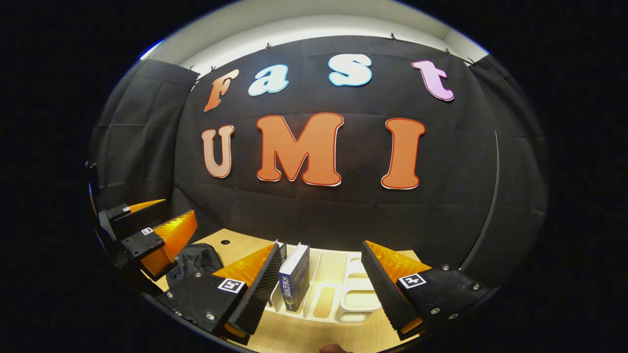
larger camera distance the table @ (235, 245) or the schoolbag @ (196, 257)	The table
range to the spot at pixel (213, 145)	70 cm
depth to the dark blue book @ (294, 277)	28 cm
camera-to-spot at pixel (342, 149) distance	52 cm
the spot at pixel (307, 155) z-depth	56 cm
